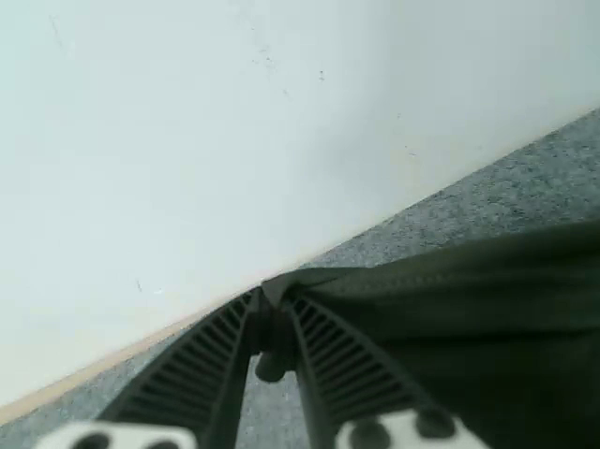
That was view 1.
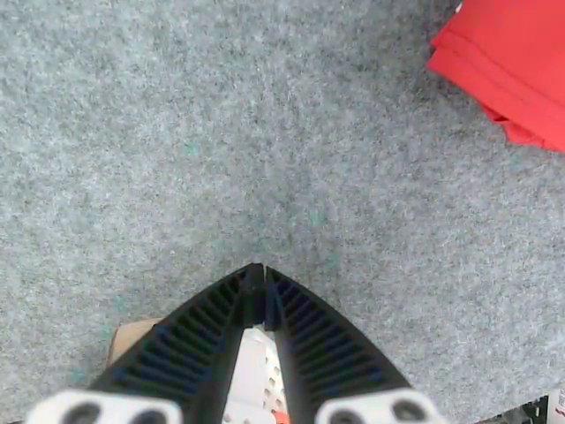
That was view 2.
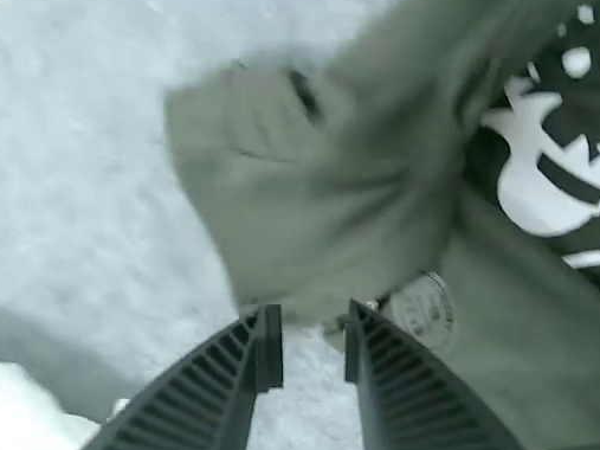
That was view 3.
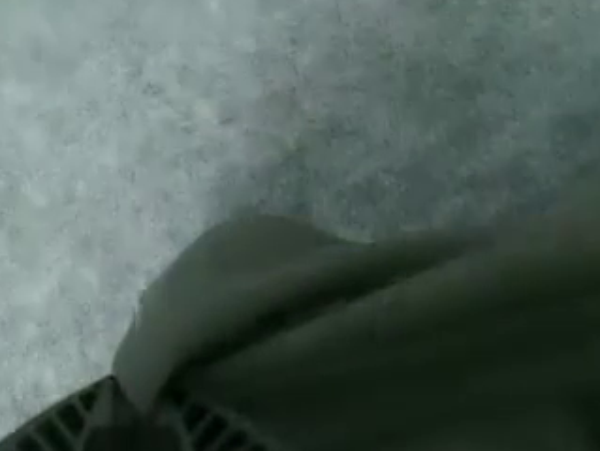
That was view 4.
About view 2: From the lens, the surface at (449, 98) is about 7.7 in away.
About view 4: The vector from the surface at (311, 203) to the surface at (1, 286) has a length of 4.4 in.
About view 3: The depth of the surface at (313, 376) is 9.8 in.
